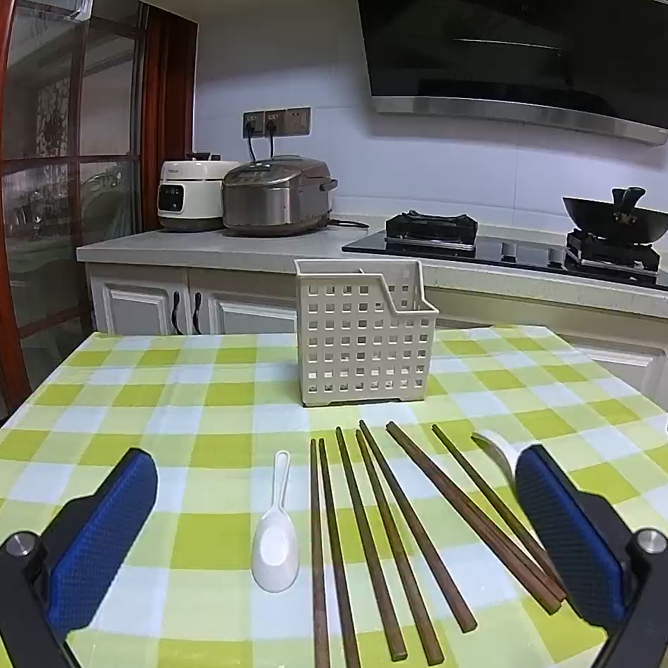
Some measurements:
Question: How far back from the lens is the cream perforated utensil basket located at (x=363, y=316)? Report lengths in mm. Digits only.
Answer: 441

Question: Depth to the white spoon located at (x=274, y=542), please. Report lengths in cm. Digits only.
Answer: 26.3

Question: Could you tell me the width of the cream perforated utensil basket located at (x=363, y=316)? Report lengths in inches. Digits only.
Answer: 5.7

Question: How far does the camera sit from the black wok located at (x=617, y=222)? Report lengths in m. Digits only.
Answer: 0.793

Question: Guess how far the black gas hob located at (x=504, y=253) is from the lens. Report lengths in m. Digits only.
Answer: 0.826

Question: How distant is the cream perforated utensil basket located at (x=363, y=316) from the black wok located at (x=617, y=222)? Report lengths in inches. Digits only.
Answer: 28.6

